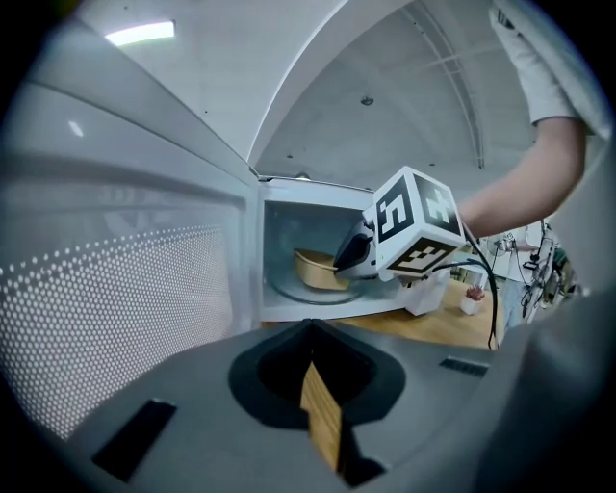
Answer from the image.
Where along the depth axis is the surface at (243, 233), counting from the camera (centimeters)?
15.6

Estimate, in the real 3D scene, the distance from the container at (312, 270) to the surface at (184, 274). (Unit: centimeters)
20.6

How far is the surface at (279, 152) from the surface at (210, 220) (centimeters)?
495.2

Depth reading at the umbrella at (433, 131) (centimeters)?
Umbrella not visible

